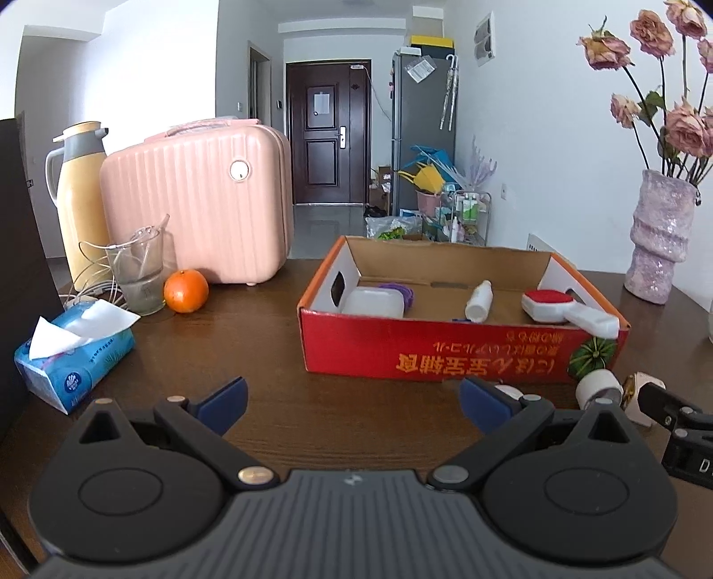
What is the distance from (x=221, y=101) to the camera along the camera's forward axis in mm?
2280

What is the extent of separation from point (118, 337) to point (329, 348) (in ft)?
0.790

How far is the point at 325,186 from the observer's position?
457.5 centimetres

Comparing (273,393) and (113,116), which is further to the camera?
(113,116)

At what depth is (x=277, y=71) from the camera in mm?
3563

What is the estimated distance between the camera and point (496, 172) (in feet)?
5.908

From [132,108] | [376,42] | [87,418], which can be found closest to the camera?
[87,418]

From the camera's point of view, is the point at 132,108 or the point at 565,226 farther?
the point at 132,108

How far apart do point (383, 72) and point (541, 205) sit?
143.66 inches

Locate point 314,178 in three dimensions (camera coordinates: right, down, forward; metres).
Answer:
(-0.575, -1.686, 4.534)

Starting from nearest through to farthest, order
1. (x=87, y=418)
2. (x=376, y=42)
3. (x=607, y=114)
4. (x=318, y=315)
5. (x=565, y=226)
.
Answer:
(x=87, y=418) < (x=318, y=315) < (x=607, y=114) < (x=565, y=226) < (x=376, y=42)

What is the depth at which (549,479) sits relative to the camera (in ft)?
0.170

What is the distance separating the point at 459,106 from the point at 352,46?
228.8 centimetres

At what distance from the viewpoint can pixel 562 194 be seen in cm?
110.4

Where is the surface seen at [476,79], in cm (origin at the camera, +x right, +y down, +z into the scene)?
(88.6, -159.2, 193.8)

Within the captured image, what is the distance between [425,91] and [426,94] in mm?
24

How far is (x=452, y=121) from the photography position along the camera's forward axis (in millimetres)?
2592

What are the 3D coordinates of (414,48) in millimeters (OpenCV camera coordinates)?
(530, -2210, 2333)

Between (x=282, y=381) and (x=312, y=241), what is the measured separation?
300.2cm

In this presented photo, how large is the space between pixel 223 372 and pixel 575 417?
1.027 ft

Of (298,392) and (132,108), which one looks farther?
(132,108)

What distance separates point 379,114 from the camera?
4088 mm

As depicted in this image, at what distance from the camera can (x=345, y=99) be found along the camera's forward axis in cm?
401.7
